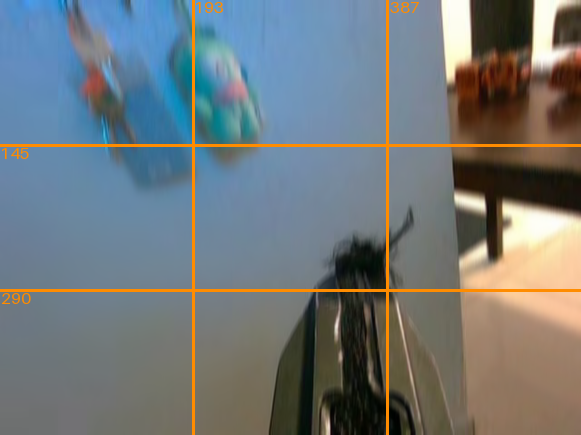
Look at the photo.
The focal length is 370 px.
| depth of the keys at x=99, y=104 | 11.5 inches |
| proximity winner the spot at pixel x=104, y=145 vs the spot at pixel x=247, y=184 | the spot at pixel x=104, y=145 |
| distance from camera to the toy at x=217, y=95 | 12.8 inches |
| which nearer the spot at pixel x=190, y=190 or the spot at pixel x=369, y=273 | the spot at pixel x=369, y=273 |
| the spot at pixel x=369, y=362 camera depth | 2.8 inches |
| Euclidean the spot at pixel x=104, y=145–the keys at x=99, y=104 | 1.3 inches |
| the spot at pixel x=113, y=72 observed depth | 11.3 inches |
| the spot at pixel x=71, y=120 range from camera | 11.3 inches |
